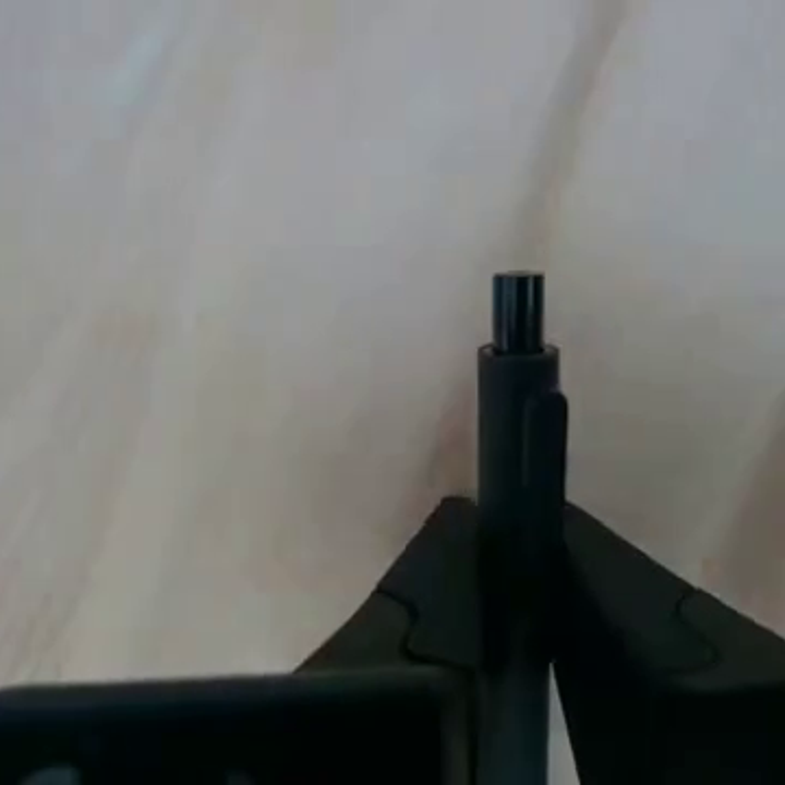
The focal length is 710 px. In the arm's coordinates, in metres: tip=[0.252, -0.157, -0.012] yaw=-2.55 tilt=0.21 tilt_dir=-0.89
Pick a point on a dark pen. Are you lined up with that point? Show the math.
Dark pen: at (515, 373)
Where the gripper would land: (509, 512)
Offset right in the image ~ -0.001 m
Offset up in the image ~ 0.025 m
Image right, in the arm's axes = (cos(yaw), sin(yaw)) = (cos(-2.55), sin(-2.55)) = (-0.830, -0.558)
Image up, in the arm's axes = (-sin(yaw), cos(yaw)) = (0.558, -0.830)
Move = offset right * image right + offset up * image up = -0.001 * (-0.830, -0.558) + 0.025 * (0.558, -0.830) = (0.015, -0.020) m
New position = tip + move = (0.252, -0.157) + (0.015, -0.020) = (0.267, -0.177) m
Distance to move = sqrt(0.015**2 + (-0.020)**2) = 0.025 m
Lined up (within 0.02 m)? 0.025 >= 0.02, so no
